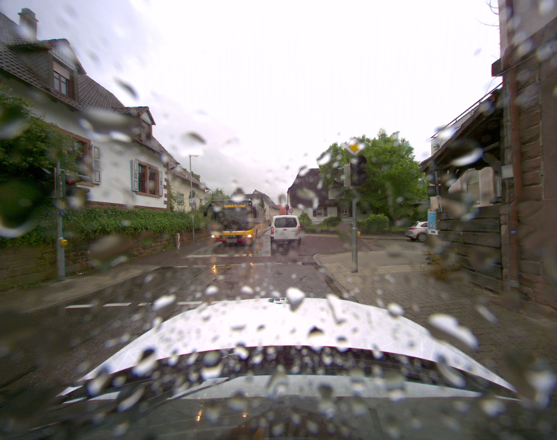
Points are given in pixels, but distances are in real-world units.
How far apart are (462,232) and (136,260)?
1072cm

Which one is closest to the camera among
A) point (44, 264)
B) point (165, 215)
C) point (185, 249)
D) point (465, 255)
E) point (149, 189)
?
point (465, 255)

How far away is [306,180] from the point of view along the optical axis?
108ft

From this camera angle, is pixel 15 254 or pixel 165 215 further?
pixel 165 215

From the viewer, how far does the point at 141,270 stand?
709 centimetres

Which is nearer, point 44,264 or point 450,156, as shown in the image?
point 450,156

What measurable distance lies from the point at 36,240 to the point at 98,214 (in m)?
2.31

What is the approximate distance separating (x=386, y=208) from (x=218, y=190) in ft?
90.8

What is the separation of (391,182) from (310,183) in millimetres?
12726

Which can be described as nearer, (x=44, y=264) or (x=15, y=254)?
(x=15, y=254)

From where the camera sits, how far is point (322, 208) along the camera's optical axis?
3001 cm

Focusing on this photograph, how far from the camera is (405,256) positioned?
821cm

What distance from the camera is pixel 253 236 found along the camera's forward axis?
1262 cm

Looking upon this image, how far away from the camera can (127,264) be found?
322 inches

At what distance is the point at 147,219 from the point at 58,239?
166 inches

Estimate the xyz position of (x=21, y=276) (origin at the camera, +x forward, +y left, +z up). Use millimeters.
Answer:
(5222, 6530, -1421)

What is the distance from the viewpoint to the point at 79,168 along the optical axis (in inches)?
262

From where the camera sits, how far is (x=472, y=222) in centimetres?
404

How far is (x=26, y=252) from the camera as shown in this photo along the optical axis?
5.35 m

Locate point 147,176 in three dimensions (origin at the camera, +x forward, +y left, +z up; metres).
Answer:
(13.54, 8.77, 2.68)

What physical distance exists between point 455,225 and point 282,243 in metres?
8.13

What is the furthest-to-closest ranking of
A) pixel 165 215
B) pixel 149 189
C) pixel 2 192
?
pixel 149 189 > pixel 165 215 > pixel 2 192

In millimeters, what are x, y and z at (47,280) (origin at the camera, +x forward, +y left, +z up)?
(5706, 6442, -1674)
